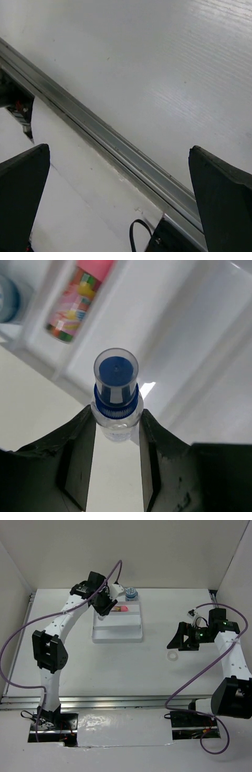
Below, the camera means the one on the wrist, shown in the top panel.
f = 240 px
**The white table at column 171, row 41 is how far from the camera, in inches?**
12.2 inches.

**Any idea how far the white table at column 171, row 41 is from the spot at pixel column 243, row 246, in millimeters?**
277 millimeters.

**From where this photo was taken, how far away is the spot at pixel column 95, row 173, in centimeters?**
48.9 centimeters.

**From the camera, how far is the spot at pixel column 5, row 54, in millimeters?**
677 millimeters.

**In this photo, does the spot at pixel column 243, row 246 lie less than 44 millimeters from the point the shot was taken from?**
No.

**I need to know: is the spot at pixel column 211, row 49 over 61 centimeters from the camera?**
No.

